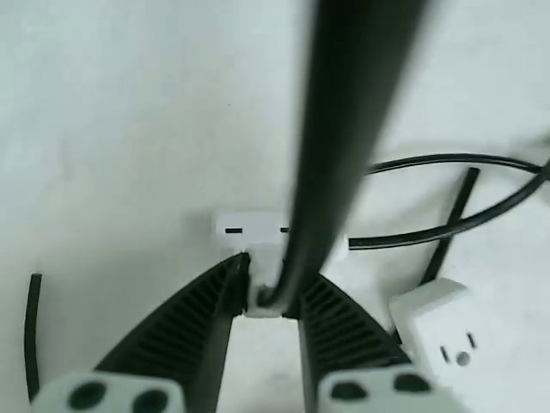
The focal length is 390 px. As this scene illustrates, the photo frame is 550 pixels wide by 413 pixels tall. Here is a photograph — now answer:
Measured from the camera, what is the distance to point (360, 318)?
98 mm

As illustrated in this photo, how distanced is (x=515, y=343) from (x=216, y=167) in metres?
0.155

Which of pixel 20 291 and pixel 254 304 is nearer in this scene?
pixel 254 304

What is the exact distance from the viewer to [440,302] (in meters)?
0.149

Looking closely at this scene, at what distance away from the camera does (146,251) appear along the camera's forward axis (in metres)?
0.168

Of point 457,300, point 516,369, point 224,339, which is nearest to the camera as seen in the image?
point 224,339

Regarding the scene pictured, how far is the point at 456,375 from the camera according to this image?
0.484 feet

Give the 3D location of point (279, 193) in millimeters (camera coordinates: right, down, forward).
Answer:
(-2, -6, 174)

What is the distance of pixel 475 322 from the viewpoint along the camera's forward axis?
14.9 cm

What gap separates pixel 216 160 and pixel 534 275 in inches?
6.07

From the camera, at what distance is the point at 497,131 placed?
0.184 m

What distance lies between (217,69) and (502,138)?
5.39 inches

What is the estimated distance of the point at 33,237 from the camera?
0.542 ft

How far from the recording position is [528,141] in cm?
18.4

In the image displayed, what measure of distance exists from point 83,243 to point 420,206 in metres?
0.149

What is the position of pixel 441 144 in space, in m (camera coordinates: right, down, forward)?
(0.073, -0.029, 0.181)

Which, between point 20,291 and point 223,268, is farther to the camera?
point 20,291
